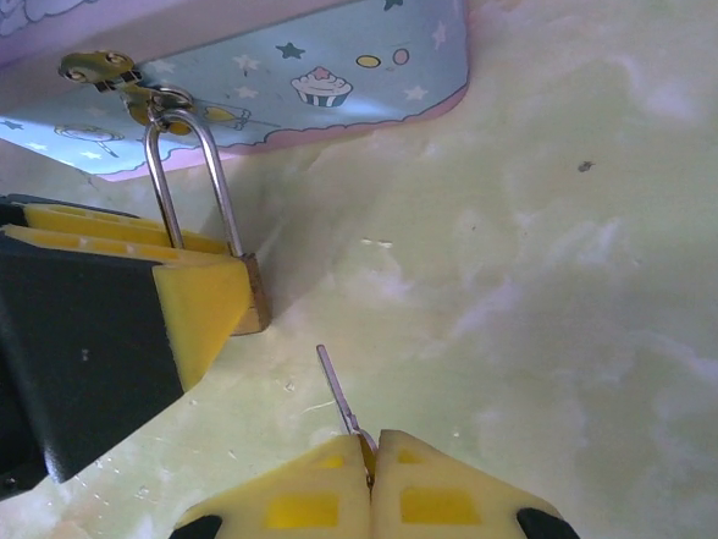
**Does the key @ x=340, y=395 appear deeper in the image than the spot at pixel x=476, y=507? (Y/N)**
Y

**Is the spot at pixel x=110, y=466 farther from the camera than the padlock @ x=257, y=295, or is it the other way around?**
The spot at pixel x=110, y=466, it's more distant.

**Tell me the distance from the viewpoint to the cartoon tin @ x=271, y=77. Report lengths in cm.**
Approximately 13 centimetres.

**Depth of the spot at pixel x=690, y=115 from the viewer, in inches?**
Maybe 5 inches.

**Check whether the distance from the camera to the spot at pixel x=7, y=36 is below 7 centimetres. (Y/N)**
N

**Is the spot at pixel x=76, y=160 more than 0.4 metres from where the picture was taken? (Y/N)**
N

